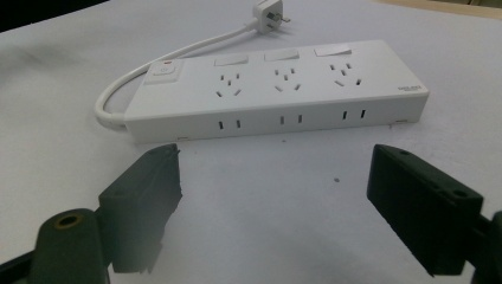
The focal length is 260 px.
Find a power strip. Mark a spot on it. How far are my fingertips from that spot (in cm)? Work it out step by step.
Where the fingertips would meet: at (270, 156), depth ≈ 11.2 cm
Power strip: at (323, 86), depth ≈ 18.5 cm
Forward = object depth - fingertip depth = 18.5 - 11.2 = 7.3 cm
Right of the fingertips ≈ 4.4 cm
Down from the fingertips ≈ -4.6 cm
Total distance = √(forward² + right² + down²) = √(7.3² + 4.4² + (-4.6)²) = 9.7 cm
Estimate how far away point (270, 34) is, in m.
0.32
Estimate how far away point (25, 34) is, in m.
0.40
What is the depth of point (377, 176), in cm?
9.1
